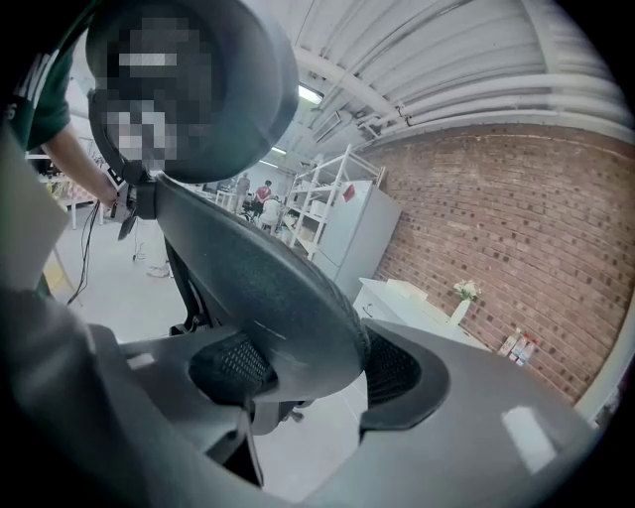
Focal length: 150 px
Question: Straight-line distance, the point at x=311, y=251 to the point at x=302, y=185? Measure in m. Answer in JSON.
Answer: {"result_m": 2.04}

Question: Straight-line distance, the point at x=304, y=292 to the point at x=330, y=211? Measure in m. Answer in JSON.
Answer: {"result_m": 1.77}

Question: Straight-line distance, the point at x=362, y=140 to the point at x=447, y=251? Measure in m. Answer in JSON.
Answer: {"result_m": 2.33}

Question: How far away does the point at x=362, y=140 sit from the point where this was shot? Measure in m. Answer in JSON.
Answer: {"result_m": 2.29}

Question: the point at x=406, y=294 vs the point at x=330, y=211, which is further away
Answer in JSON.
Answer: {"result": "point at x=330, y=211"}

